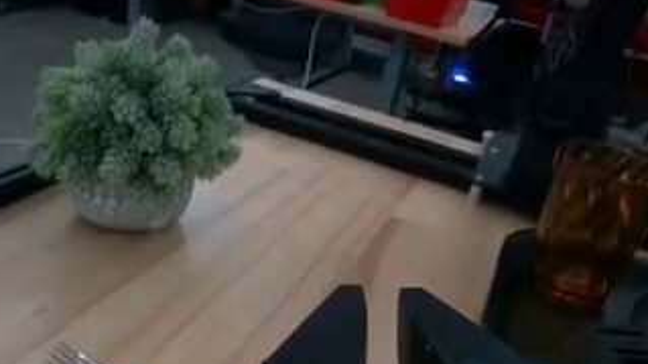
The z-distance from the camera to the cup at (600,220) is 48.8 cm.
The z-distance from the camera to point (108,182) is 43.2 cm.
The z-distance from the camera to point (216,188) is 60.4 cm.
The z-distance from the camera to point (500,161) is 71.6 cm.
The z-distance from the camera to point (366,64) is 347.7 cm.
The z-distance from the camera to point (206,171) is 46.2 cm.
